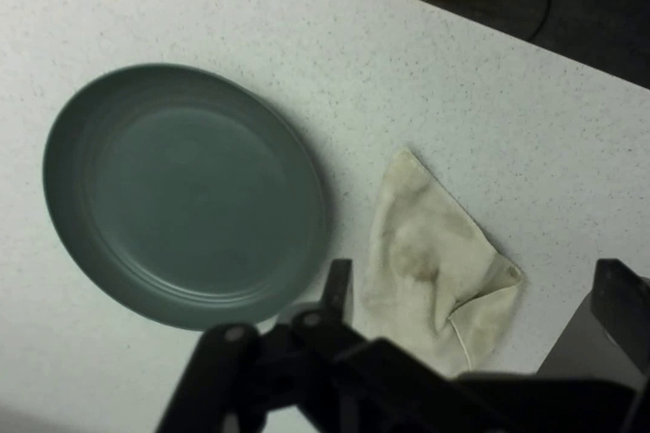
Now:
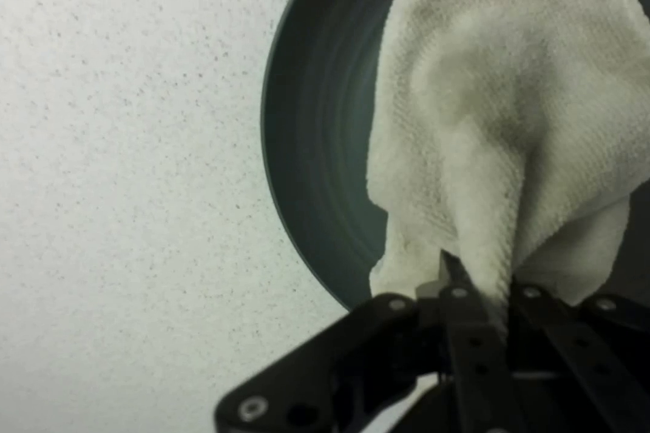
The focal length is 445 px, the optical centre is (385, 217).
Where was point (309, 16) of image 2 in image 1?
[91, 99]
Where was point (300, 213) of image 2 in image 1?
[62, 201]
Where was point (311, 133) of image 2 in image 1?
[83, 157]
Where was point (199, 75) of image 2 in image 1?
[21, 99]
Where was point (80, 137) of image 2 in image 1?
out of view
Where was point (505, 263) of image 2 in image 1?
moved
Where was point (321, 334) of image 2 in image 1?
on the gripper
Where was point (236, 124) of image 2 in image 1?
[39, 134]
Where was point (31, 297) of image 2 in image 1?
out of view
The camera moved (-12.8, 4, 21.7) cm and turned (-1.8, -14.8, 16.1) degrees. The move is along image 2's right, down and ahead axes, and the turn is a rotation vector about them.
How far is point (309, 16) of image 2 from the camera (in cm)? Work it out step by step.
Match in image 1: (91, 99)
Lens distortion: small
Without the rotation = (91, 99) rotated by (1.8, 14.8, -16.1) degrees = (213, 161)
Disparity in y = 161 − 16 = 145 px
Pixels from centre = 161 − 217 = -56 px
Depth = (focal length × move down − pixels from centre × move ahead) / disparity = (445 × 4 − (-56) × 21.7) / 145 = (1780 − (-1215.2)) / 145 = 2995.2 / 145 = 20.7 cm
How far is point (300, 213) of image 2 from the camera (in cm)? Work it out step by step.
Match in image 1: (62, 201)
Lens distortion: small
Without the rotation = (62, 201) rotated by (1.8, 14.8, -16.1) degrees = (217, 254)
Disparity in x = 217 − 300 = -83 px
Pixels from centre = 217 − 385 = -168 px
Depth = (focal length × move right − pixels from centre × move ahead) / disparity = (445 × (-12.8) − (-168) × 21.7) / (-83) = (-5696 − (-3645.6)) / (-83) = -2050.4 / (-83) = 24.7 cm
